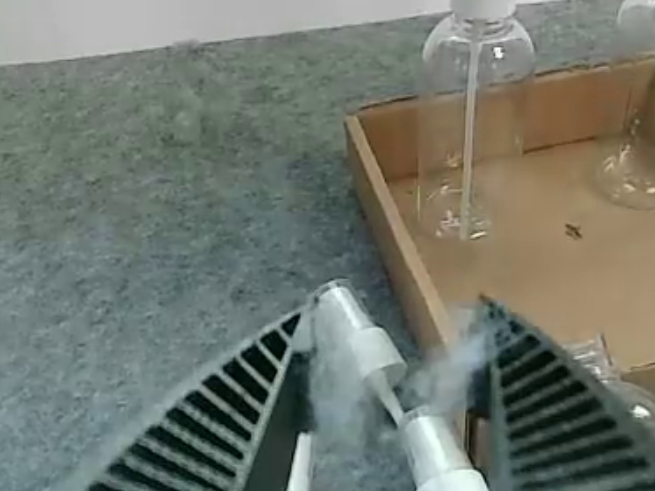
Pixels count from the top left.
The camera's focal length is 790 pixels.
The camera is separated from pixel (619, 170) by 36.4 cm.
From where the picture was taken, pixel (381, 141) is about 35.4 cm away.
From the camera's viewpoint, the closer of pixel (230, 435) and pixel (104, 56) is pixel (230, 435).
